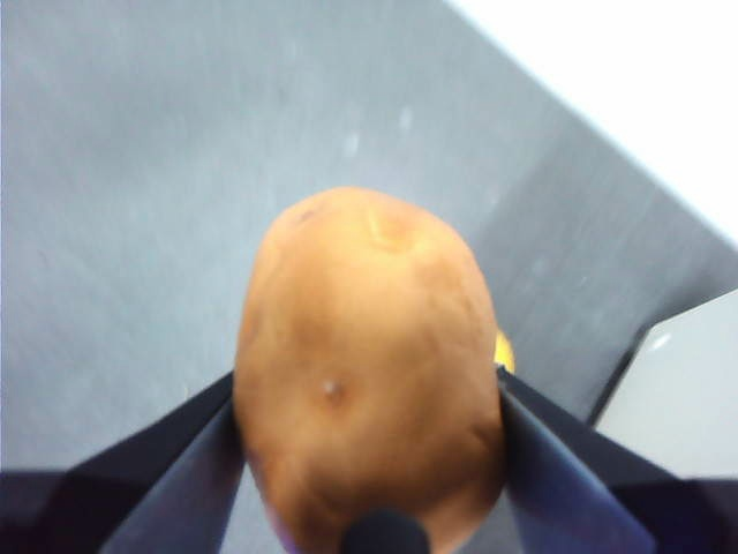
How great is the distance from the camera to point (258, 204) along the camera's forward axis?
0.420 metres

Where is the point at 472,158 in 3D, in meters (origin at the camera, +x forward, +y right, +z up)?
(0.523, 0.094, 0.117)

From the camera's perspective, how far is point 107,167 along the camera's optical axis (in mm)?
388

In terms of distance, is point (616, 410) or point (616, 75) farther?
point (616, 75)

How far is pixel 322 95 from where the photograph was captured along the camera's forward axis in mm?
488

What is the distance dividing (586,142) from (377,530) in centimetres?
60.2

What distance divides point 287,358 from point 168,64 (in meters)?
0.434

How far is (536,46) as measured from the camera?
599mm

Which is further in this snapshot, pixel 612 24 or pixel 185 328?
pixel 612 24

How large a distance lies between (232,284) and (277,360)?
0.310 m

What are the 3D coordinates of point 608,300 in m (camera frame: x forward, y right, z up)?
(0.508, 0.224, -0.025)

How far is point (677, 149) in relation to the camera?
0.582 meters

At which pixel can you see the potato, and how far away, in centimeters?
(369,358), 8.5 centimeters

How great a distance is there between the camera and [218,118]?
0.438 metres

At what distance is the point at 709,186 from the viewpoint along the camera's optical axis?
589 millimetres

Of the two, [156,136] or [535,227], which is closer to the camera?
[156,136]

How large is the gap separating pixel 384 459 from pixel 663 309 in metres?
0.529

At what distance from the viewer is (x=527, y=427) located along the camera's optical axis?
0.340 ft
